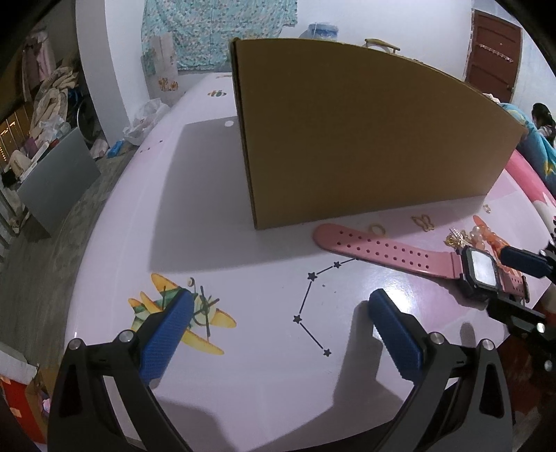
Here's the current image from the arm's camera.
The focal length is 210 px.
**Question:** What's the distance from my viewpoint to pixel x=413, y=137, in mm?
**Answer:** 83 millimetres

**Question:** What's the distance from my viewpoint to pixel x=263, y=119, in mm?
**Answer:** 69 millimetres

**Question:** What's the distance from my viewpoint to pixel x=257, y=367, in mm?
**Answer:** 79 millimetres

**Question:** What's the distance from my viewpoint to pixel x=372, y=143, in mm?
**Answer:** 84 millimetres

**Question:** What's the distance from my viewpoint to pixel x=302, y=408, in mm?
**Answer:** 68 millimetres

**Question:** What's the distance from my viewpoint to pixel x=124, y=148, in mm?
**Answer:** 998 millimetres

